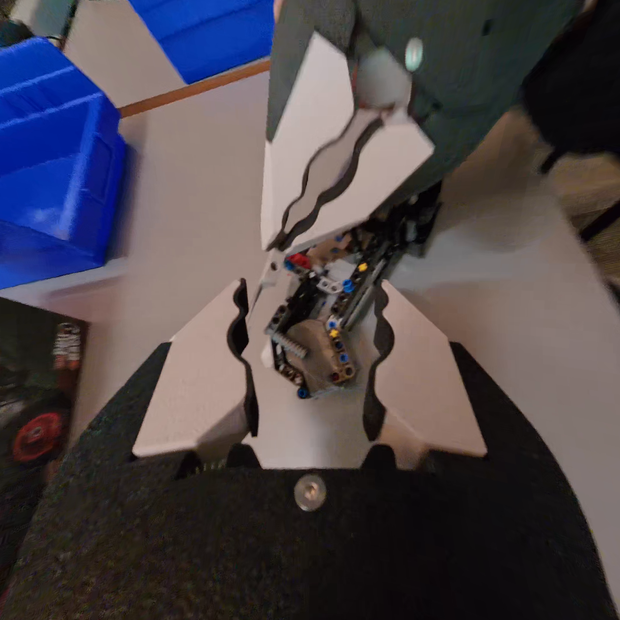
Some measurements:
Q: Compared with point column 598, row 435, is point column 404, row 33 farther from the camera?
A: No
Q: Quick one: depth of the dark printed cardboard set box near column 32, row 397?
A: It's 20.9cm away.
Q: Note to self: check how much farther point column 16, row 195 is from the camera than point column 353, row 404.
A: About 15.7cm.
Q: For this image, determine the depth of the pale grey table near column 187, row 183.
A: Roughly 30.5cm.
Q: how far away is point column 195, row 550 from the camera in this shot
A: It's about 4.3cm away.
Q: Let me check the distance from the pale grey table near column 187, row 183 to point column 16, row 195.
A: I'd say 25.1cm.
